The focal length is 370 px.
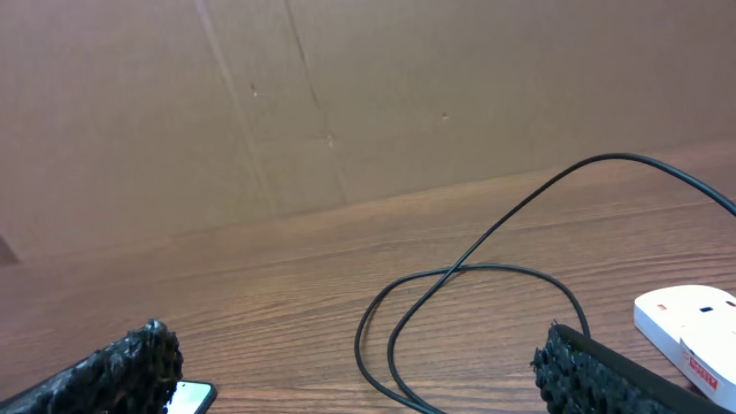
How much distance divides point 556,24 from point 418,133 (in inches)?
9.32

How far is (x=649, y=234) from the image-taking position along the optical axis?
0.384 m

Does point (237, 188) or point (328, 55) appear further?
point (237, 188)

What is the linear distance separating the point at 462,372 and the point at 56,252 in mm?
954

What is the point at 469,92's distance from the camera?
555mm

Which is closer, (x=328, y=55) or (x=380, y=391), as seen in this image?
(x=380, y=391)

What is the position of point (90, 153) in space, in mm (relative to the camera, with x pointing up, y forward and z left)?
(100, 714, 530)

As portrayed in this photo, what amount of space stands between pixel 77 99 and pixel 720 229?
94.6 cm

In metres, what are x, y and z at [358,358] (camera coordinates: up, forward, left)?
(-0.133, 0.323, 0.006)

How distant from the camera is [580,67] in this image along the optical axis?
0.515m

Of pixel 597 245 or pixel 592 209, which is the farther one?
pixel 592 209

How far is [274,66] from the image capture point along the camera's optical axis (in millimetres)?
587

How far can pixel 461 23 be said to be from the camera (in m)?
0.517

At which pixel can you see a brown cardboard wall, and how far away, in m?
(344, 104), 0.594 m

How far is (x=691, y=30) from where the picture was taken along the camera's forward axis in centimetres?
47.7

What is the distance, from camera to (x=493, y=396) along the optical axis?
27.3cm

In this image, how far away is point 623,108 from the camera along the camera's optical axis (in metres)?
0.528

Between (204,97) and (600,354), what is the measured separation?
67.3 centimetres
